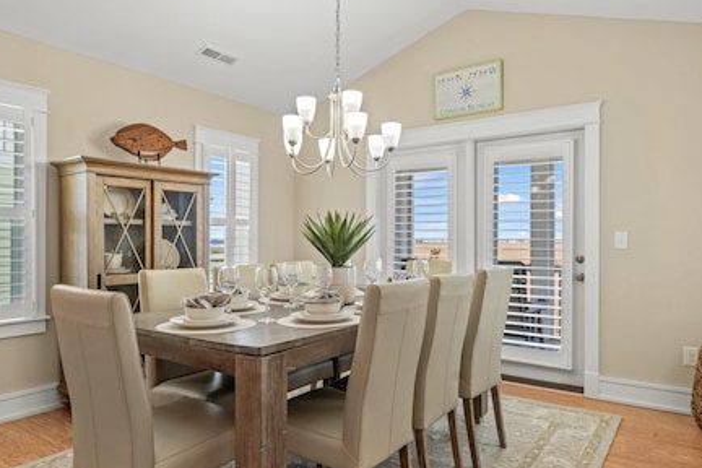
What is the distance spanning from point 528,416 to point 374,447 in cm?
185

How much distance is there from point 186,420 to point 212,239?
2.74 meters

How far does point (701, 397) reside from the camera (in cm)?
296

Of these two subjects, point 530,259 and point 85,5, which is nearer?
point 85,5

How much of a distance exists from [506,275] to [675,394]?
66.3 inches

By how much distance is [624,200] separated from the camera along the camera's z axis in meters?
3.56

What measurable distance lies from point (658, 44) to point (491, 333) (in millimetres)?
2342

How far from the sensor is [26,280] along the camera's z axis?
324 cm

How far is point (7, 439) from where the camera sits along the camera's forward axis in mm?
2871

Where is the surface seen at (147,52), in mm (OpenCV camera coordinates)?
(-1492, -1323, 3723)

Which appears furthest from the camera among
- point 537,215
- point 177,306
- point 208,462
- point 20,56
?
point 537,215

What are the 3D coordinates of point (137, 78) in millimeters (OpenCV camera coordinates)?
(-1639, -1187, 3898)

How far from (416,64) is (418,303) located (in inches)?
127

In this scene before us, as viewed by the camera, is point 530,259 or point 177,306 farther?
point 530,259

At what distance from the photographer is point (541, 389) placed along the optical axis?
152 inches

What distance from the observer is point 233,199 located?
464 centimetres

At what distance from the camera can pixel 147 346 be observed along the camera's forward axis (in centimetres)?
195

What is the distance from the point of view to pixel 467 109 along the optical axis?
4257mm

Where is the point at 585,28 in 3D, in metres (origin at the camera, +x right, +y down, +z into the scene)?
(1.70, -1.49, 3.70)

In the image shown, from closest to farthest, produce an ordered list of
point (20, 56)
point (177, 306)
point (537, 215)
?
point (177, 306), point (20, 56), point (537, 215)

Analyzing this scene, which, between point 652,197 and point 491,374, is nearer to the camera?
point 491,374

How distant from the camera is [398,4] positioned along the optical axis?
155 inches

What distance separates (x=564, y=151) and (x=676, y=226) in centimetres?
93
